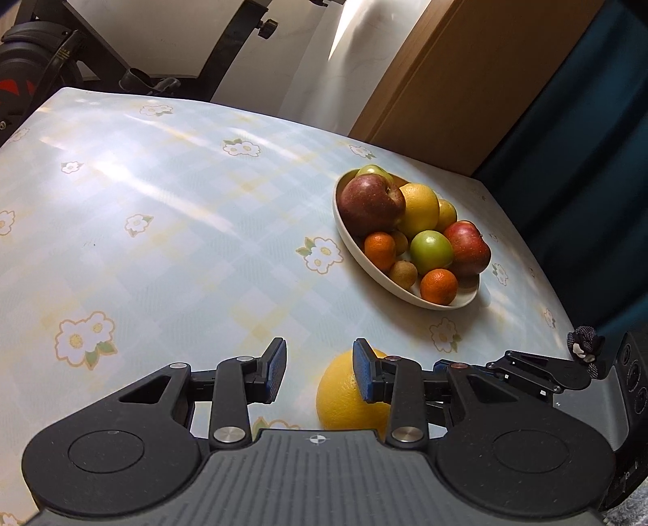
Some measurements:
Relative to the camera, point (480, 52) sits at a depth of 362 millimeters.
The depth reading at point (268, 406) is 177 millimeters.
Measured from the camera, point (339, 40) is 620 millimeters away.
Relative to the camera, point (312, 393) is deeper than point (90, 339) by 47 millimeters.
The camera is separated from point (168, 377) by 86 millimeters.
